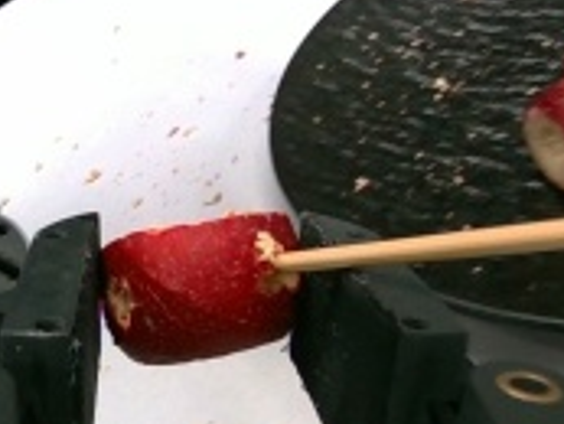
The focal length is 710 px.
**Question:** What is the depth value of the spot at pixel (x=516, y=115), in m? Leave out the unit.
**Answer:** 0.239

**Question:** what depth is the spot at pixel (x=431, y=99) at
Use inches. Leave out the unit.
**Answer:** 10.0

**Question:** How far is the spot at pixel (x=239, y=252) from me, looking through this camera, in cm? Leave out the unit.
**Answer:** 9.4

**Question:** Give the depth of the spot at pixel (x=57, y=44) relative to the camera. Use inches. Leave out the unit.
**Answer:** 17.1

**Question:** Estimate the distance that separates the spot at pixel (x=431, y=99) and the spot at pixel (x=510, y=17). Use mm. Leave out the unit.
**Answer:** 45

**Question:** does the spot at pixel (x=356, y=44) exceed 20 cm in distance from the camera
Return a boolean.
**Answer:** true

